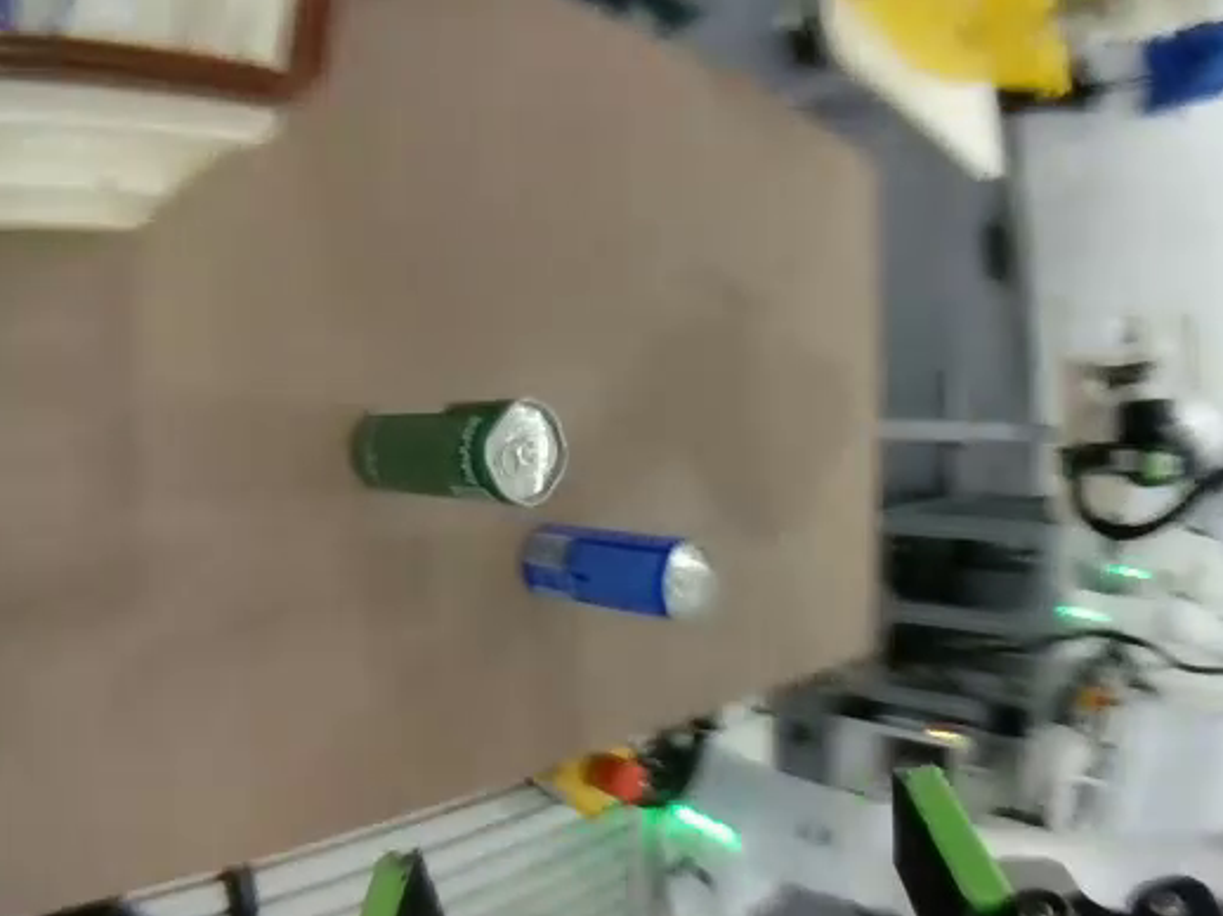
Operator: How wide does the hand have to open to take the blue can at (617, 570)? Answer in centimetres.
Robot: approximately 5.1 cm
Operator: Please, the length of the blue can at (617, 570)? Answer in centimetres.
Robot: approximately 14.2 cm
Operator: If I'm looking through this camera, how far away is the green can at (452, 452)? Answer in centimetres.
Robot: approximately 42.9 cm
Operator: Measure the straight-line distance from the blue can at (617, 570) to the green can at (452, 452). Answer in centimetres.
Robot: approximately 16.5 cm
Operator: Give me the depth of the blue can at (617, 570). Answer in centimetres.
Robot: approximately 55.5 cm
